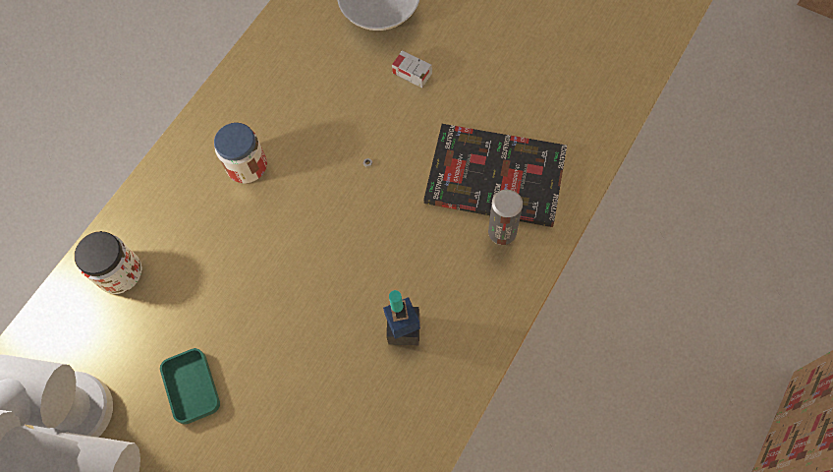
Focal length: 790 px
(1) Of the jar @ [107, 262] and the spot at pixel [100, 151], which sits deeper in the scene? Reply in plain English.
Solution: Between the jar @ [107, 262] and the spot at pixel [100, 151], the more distant from the lens is the spot at pixel [100, 151].
(2) Check whether the distance from the camera to the tray @ [190, 385] is below 2 feet. Answer yes or no.
Solution: No
(3) the spot at pixel [800, 243] further from lens than the spot at pixel [253, 149]
Answer yes or no.
Solution: Yes
(4) In this image, which is closer: the cube @ [403, 324] or the spot at pixel [609, 418]? Reply in plain English.
Solution: Of the two, the cube @ [403, 324] and the spot at pixel [609, 418], the one nearest the camera is the cube @ [403, 324].
(5) Estimate depth: the spot at pixel [577, 119]. Measure in feet. Reply in plain English.
Solution: Measured from the camera, the spot at pixel [577, 119] is 5.1 feet away.
